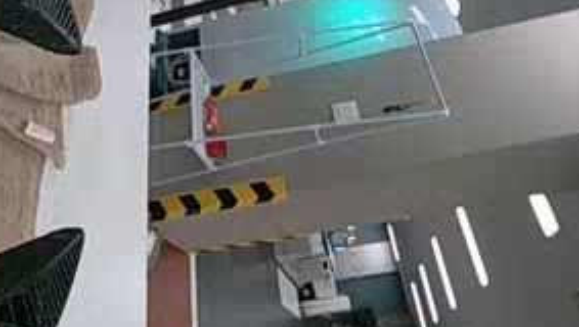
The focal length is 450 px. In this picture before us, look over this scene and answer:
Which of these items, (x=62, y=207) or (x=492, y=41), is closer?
(x=62, y=207)

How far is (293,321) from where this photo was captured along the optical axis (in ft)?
23.88

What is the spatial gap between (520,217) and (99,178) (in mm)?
4713

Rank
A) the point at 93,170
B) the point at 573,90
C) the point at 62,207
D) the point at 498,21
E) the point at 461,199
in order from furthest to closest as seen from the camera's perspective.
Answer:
1. the point at 498,21
2. the point at 461,199
3. the point at 573,90
4. the point at 93,170
5. the point at 62,207

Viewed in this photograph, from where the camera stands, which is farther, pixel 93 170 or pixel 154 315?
pixel 154 315

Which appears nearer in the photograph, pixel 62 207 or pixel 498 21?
pixel 62 207

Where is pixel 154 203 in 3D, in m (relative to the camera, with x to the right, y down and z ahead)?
(-0.705, 0.206, 2.265)

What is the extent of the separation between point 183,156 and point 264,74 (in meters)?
0.65

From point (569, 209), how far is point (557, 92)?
172.5 cm

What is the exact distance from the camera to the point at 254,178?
2226mm

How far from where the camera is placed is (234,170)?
225.5cm

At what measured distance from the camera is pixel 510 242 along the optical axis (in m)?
4.86

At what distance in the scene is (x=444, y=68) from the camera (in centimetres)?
230.9

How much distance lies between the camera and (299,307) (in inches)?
333.40

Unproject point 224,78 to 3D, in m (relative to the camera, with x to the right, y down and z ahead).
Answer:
(-0.381, -0.488, 2.507)

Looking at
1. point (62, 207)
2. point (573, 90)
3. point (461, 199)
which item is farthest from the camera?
point (461, 199)

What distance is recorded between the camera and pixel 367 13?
257.6 cm

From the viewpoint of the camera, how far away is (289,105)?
2372 millimetres

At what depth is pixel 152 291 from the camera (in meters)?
2.42

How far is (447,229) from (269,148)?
5885 mm

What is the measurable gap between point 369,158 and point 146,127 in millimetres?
1700

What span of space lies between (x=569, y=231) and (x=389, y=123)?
2242 mm

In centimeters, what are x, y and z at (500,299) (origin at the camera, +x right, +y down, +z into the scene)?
(248.9, 161.5, 562.6)
